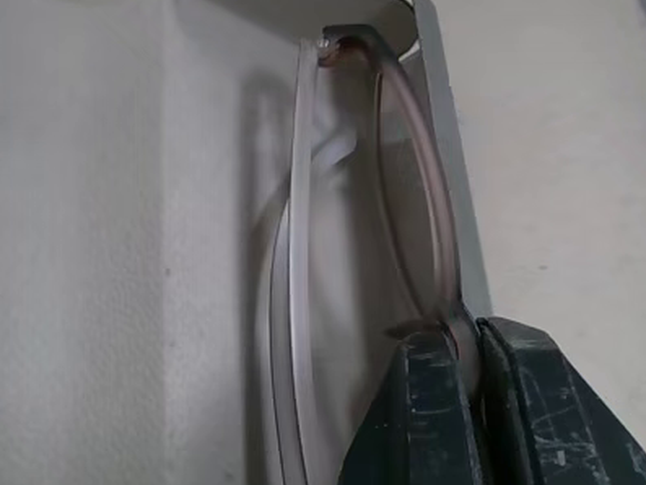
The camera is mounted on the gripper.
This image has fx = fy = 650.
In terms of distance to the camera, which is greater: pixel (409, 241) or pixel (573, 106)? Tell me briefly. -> Checking pixel (409, 241) against pixel (573, 106), the farther from the camera turns out to be pixel (573, 106).
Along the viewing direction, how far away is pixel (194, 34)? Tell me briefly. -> Relative to the camera, pixel (194, 34) sits at a depth of 14.9 centimetres.
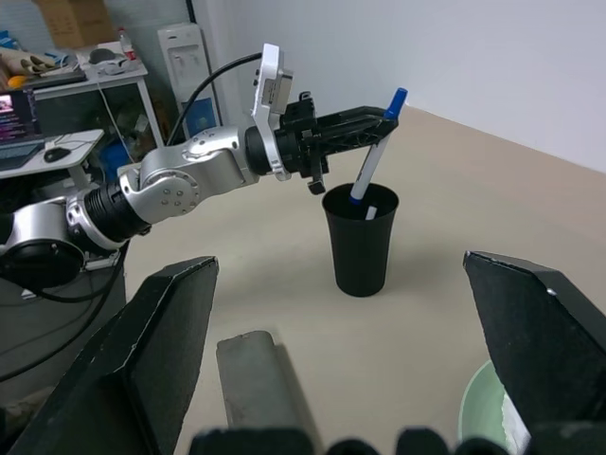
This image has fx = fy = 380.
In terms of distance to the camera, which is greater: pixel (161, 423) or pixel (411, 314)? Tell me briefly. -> Checking pixel (161, 423) against pixel (411, 314), the farther from the camera turns out to be pixel (411, 314).
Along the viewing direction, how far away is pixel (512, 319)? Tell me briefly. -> Relative to the camera, pixel (512, 319) sits at a depth of 8.1 centimetres.
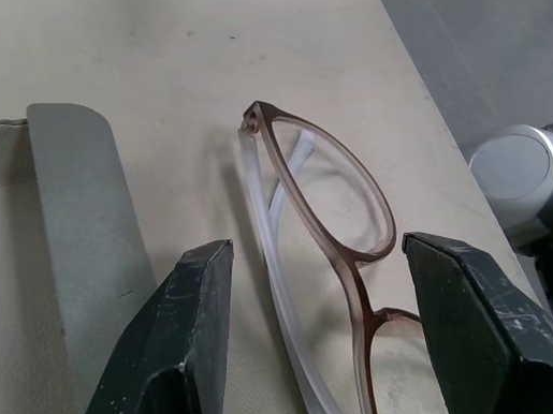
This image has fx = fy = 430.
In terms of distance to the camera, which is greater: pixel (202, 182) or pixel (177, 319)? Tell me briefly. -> Checking pixel (202, 182) against pixel (177, 319), the farther from the camera turns out to be pixel (202, 182).
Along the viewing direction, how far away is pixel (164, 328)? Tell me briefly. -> Relative to the camera, pixel (164, 328) sits at a depth of 7.0 centimetres.
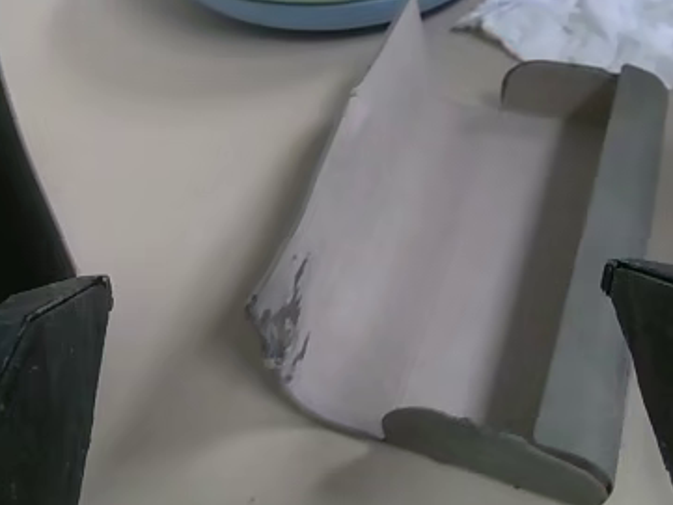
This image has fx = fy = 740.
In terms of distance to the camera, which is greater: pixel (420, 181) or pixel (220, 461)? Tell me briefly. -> Checking pixel (420, 181) against pixel (220, 461), the farther from the camera turns out to be pixel (420, 181).
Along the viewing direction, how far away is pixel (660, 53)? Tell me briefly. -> Relative to the camera, pixel (660, 53) sits at a depth of 29.9 centimetres.
